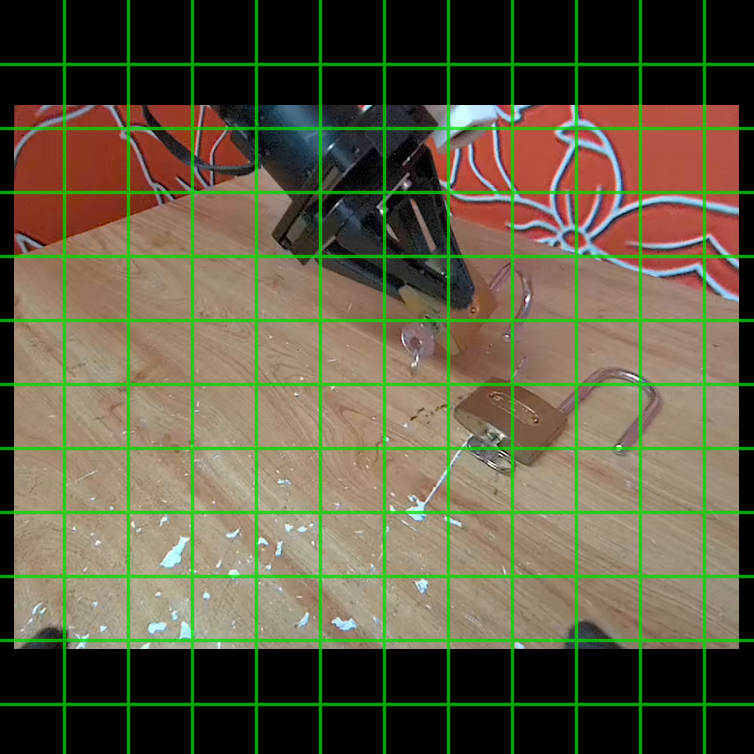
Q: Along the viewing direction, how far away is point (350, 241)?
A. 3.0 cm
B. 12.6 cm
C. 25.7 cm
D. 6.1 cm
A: C
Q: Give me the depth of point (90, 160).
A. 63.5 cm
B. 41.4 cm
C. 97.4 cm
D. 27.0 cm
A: A
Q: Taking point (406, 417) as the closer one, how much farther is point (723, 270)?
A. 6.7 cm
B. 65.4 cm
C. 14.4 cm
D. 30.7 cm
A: C
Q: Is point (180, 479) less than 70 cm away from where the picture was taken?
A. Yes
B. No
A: A
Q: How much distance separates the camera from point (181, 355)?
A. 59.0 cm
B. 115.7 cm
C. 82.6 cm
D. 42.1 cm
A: D
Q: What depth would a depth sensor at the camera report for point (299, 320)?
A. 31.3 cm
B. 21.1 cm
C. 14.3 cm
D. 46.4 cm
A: D
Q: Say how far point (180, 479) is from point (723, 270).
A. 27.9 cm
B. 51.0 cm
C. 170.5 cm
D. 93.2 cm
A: B
